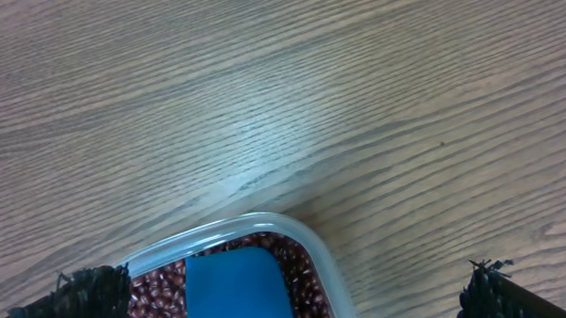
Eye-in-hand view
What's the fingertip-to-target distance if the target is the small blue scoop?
81 mm
